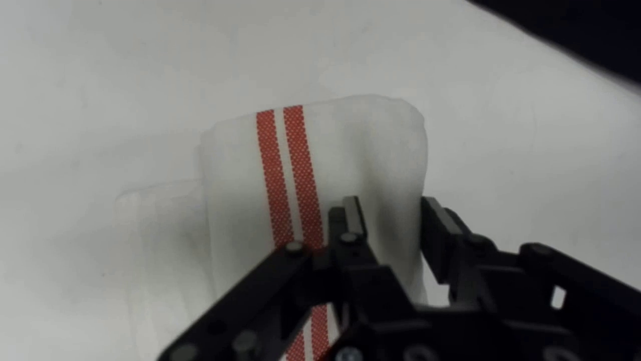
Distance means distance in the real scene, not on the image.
[request] The point at (x=145, y=317) is how far from the point at (x=179, y=171)? Tell me briefly.
[reply] That's roughly 0.099 m.
[request] Give me the range from the camera to the point at (x=106, y=338). Tell me briefly.
[reply] 0.246 m from the camera.
[request] Is the point at (x=68, y=276) less than 0.19 m from the camera? (yes/no)
[reply] no
[request] I'm trying to figure out if the point at (x=145, y=317) or the point at (x=357, y=219) is closer to the camera. Which? Tell me briefly.
[reply] The point at (x=357, y=219) is nearer the lens.
[request] How far is the point at (x=68, y=276) to the point at (x=393, y=76)? Tell me briefly.
[reply] About 0.256 m, straight-line.
[request] I want to know how far the point at (x=179, y=171) is from the camera. Tell me briefly.
[reply] About 0.248 m from the camera.
[request] How far apart are the point at (x=357, y=219) and the point at (x=53, y=216) in real space, point to point? Tell me briefly.
[reply] Close to 0.225 m.
[request] Camera distance of the point at (x=53, y=216)? Tell me briefly.
[reply] Somewhere near 0.253 m.
